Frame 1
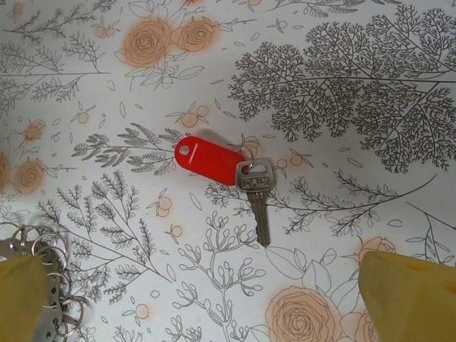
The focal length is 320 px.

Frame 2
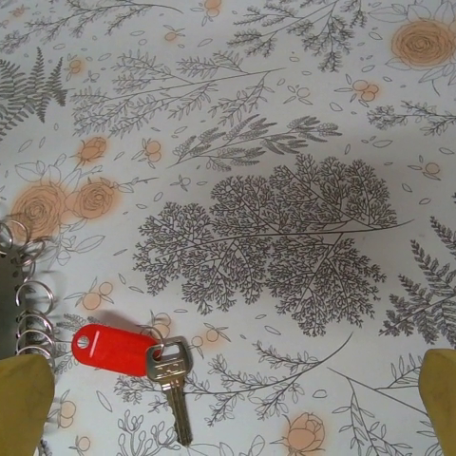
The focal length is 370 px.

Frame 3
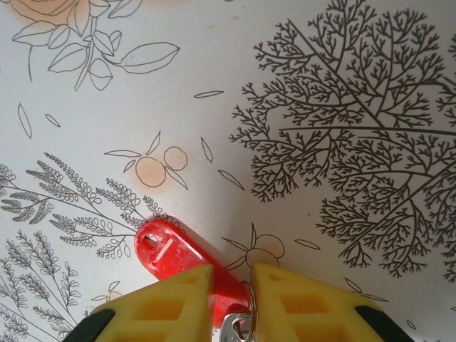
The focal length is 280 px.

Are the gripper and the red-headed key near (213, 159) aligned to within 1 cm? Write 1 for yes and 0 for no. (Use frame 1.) 0
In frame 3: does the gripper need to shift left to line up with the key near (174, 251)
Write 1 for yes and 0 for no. 1
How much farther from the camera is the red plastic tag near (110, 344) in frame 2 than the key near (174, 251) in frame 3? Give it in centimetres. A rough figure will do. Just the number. 10
